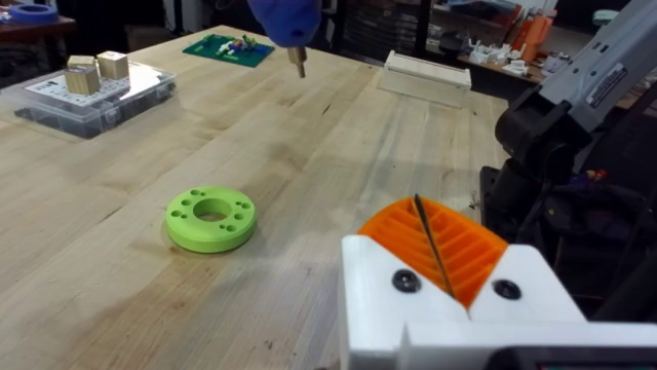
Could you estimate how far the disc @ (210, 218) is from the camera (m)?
Approx. 0.405 metres

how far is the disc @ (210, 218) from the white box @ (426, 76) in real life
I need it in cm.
Approx. 61.2 centimetres

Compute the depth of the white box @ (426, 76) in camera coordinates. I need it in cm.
Approx. 82.5 centimetres

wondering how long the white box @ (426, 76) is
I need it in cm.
Approx. 19.3 centimetres

